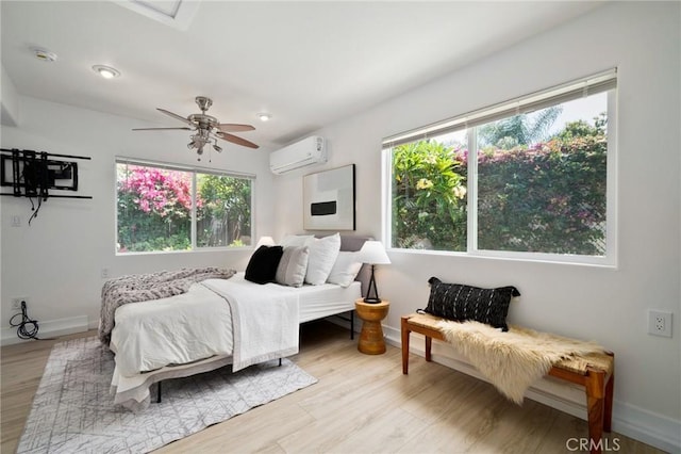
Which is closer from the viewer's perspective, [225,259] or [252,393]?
[252,393]

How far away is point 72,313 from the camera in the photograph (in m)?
3.25

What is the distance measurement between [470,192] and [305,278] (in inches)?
71.2

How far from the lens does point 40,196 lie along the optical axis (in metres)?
3.05

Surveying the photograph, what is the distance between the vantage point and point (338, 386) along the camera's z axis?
2.16 m

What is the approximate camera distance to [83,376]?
2.26m

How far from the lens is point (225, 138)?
298cm

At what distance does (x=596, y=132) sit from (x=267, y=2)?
7.31 feet

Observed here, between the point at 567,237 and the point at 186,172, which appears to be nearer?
the point at 567,237

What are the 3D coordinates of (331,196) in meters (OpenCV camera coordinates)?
(-0.12, -0.39, 3.76)

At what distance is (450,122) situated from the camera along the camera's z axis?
257 centimetres

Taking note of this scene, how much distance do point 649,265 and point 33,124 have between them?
5.28 m

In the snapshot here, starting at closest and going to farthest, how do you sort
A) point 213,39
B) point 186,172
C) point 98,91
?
point 213,39 < point 98,91 < point 186,172

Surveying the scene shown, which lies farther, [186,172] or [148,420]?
[186,172]

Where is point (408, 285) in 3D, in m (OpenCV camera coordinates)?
(0.67, 0.57, 2.88)

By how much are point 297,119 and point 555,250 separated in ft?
9.91

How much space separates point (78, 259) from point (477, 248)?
13.7 ft

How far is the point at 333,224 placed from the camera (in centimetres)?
373

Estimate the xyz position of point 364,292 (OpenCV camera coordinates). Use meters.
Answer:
(0.27, 0.74, 3.29)

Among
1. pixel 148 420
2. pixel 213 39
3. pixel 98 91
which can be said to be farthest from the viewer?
pixel 98 91

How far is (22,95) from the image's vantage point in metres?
2.96

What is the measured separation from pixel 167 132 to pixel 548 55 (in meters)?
4.13

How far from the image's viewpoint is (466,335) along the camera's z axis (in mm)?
1926
